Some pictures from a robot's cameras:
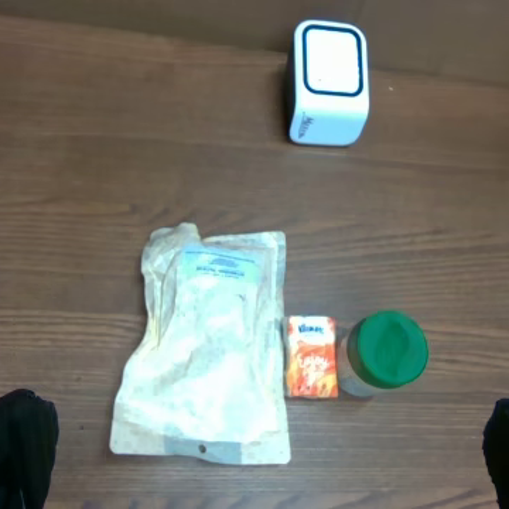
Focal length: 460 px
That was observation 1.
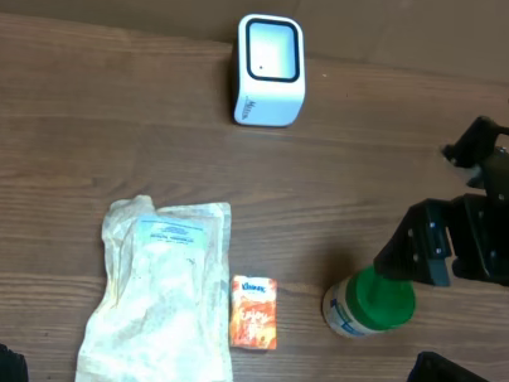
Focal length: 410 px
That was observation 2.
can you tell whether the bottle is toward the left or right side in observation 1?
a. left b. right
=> b. right
